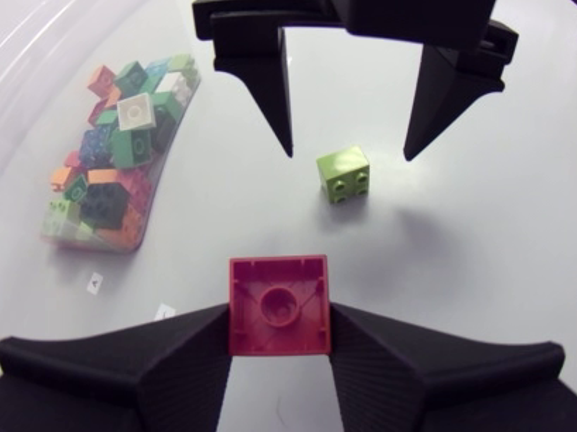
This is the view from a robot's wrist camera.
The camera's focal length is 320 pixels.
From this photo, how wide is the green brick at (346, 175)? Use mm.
Maybe 34 mm.
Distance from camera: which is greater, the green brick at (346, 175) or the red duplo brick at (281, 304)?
I think the green brick.
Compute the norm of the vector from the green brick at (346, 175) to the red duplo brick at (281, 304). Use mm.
approx 125 mm
